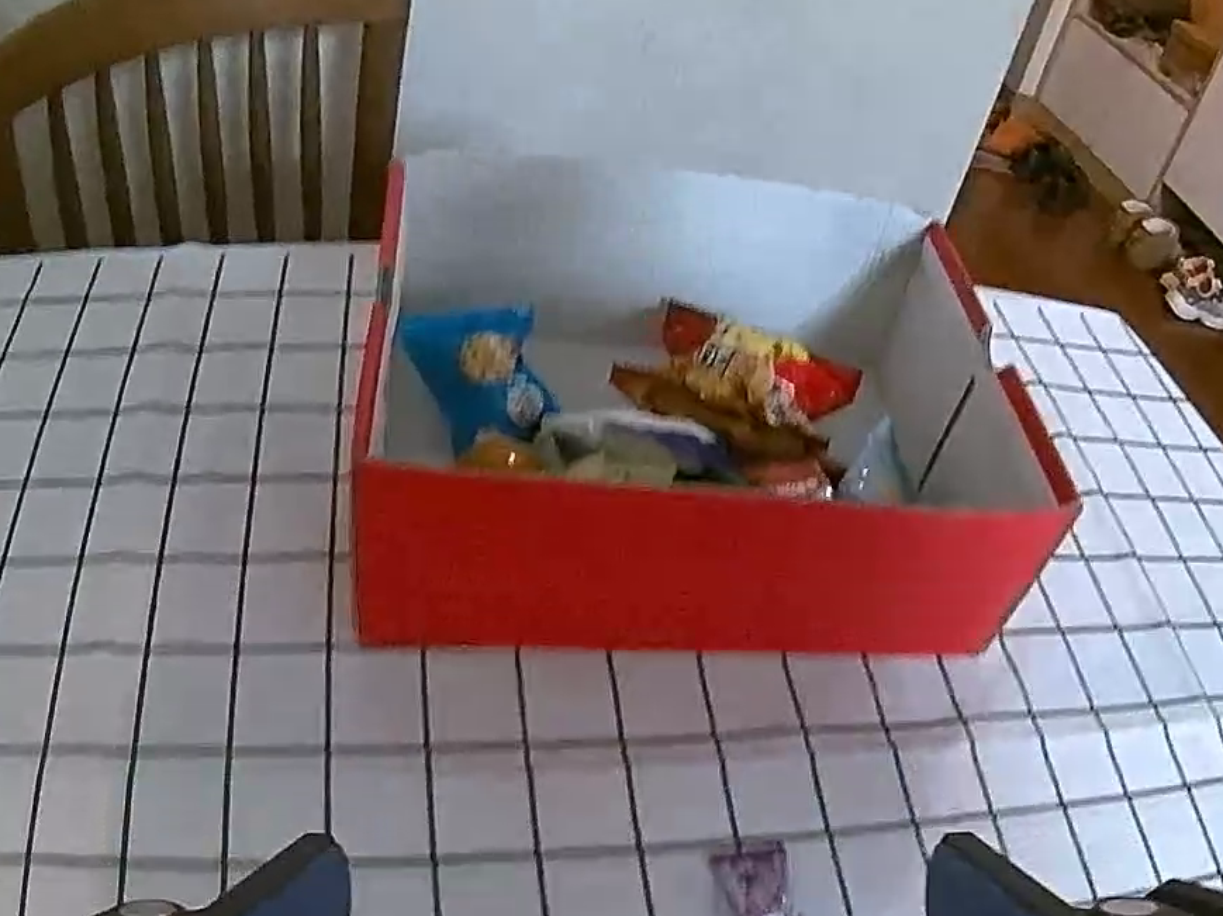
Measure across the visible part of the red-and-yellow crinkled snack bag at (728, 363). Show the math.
Real size ≈ 10.2 cm
Endpoints: (663, 342), (846, 403)
Size in the image = √((846 - 663)² + (403 - 342)²) = 193 px
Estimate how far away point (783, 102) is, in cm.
124.7
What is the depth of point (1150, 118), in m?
2.412
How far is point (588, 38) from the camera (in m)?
1.122
